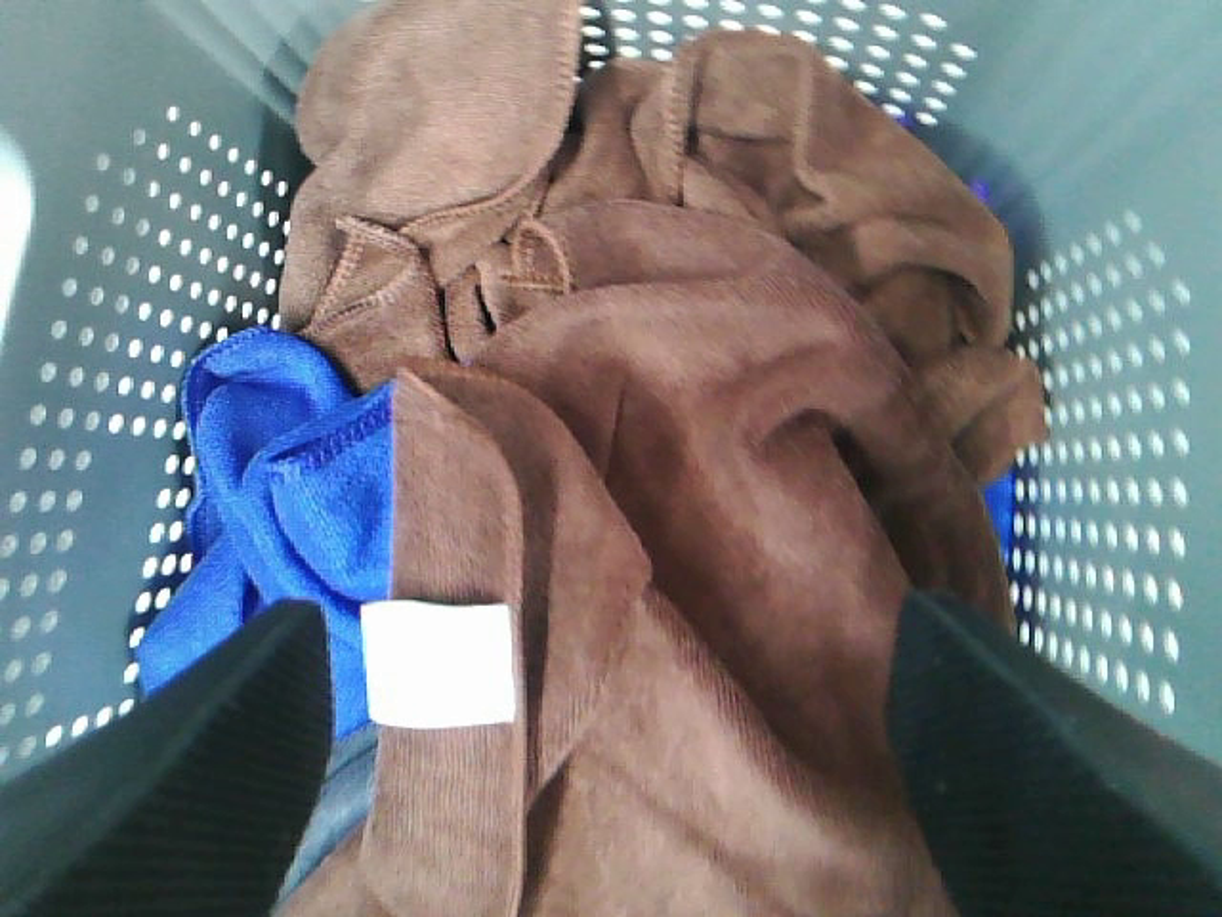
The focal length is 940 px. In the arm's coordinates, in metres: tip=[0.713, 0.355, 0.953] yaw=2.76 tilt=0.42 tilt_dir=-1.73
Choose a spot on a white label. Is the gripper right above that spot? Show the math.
White label: pixel (440, 660)
Spot straight below the gripper: (640, 573)
Offset right in the image ≈ -0.043 m
Offset up in the image ≈ -0.018 m
Image right, in the arm's axes = (cos(yaw), sin(yaw)) = (cos(2.76), sin(2.76)) = (-0.928, 0.372)
Image up, in the arm's axes = (-sin(yaw), cos(yaw)) = (-0.372, -0.928)
Move = offset right × image right + offset up × image up = -0.043 × (-0.928, 0.372) + (-0.018) × (-0.372, -0.928) = (0.047, 0.001) m
Goal = tip + move = (0.713, 0.355) + (0.047, 0.001) = (0.760, 0.356) m
Length of the move = √(0.047² + 0.001²) = 0.047 m
Lined up (within 0.02 m)? 0.047 ≥ 0.02, so no
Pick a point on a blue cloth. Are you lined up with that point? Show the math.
Blue cloth: pixel (291, 507)
Spot straight below the gripper: (640, 573)
Offset right in the image ≈ -0.094 m
Offset up in the image ≈ 0.013 m
Image right, in the arm's axes = (cos(yaw), sin(yaw)) = (cos(2.76), sin(2.76)) = (-0.928, 0.372)
Image up, in the arm's axes = (-sin(yaw), cos(yaw)) = (-0.372, -0.928)
Move = offset right × image right + offset up × image up = -0.094 × (-0.928, 0.372) + 0.013 × (-0.372, -0.928) = (0.082, -0.047) m
Goal = tip + move = (0.713, 0.355) + (0.082, -0.047) = (0.795, 0.308) m
Length of the move = √(0.082² + (-0.047)²) = 0.095 m
Lined up (within 0.02 m)? 0.095 ≥ 0.02, so no
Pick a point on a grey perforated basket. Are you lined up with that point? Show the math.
Grey perforated basket: pixel (149, 161)
Spot straight below the gripper: (640, 573)
Offset right in the image ≈ -0.127 m
Offset up in the image ≈ 0.101 m
Image right, in the arm's axes = (cos(yaw), sin(yaw)) = (cos(2.76), sin(2.76)) = (-0.928, 0.372)
Image up, in the arm's axes = (-sin(yaw), cos(yaw)) = (-0.372, -0.928)
Move = offset right × image right + offset up × image up = -0.127 × (-0.928, 0.372) + 0.101 × (-0.372, -0.928) = (0.080, -0.141) m
Goal = tip + move = (0.713, 0.355) + (0.080, -0.141) = (0.793, 0.214) m
Length of the move = √(0.080² + (-0.141)²) = 0.162 m
Lined up (within 0.02 m)? 0.162 ≥ 0.02, so no
